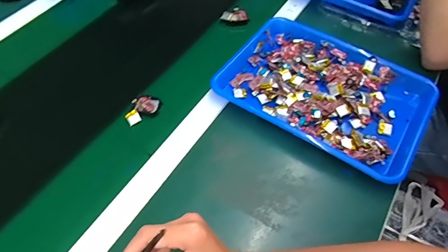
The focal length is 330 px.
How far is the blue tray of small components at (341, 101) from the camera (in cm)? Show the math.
Opposite edges: (241, 48), (422, 139)
Real size ≈ 34.2 cm
Size in the image = √((422 − 241)² + (139 − 48)²) = 203 px
Distance = focal length × real size ÷ size in the image = 330 × 34.2 ÷ 203 = 55.6 cm
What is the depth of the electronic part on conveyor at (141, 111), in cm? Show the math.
Opposite edges: (124, 118), (160, 100)
Real size ≈ 6.6 cm
Size in the image = √((160 − 124)² + (118 − 100)²) = 40 px
Distance = focal length × real size ÷ size in the image = 330 × 6.6 ÷ 40 = 54.5 cm
